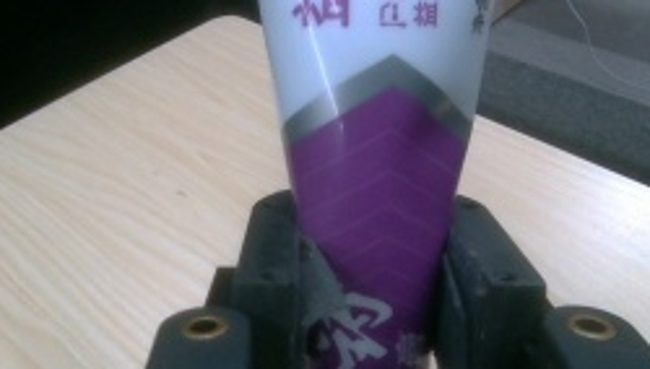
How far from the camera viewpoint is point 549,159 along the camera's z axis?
41.1 cm

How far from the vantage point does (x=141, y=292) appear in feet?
1.127

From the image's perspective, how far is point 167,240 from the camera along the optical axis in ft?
1.227

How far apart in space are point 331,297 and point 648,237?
0.343 m

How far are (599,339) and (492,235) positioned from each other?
2.1 centimetres

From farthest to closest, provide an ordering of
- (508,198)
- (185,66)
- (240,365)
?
1. (185,66)
2. (508,198)
3. (240,365)

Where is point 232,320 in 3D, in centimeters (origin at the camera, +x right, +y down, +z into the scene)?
(-1.1, 1.6, 6.7)

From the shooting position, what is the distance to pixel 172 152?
0.440 meters

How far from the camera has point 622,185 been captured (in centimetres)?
38.9

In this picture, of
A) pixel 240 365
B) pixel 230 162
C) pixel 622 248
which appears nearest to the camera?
pixel 240 365

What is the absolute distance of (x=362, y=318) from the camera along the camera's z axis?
3.20 inches

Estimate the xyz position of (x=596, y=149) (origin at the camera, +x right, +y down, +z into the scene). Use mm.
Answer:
(666, -86, 1402)

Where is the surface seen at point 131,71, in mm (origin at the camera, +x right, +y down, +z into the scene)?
(-182, -106, 528)

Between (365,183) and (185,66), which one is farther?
(185,66)

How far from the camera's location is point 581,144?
1.415m

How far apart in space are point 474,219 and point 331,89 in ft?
0.105

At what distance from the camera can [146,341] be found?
0.318 meters

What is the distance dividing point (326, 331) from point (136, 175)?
369 millimetres

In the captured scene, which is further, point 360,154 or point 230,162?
point 230,162

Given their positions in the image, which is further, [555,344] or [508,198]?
[508,198]

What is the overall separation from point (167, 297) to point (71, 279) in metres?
0.067

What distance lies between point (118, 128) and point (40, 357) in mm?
210

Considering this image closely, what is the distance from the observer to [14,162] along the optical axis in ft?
1.447
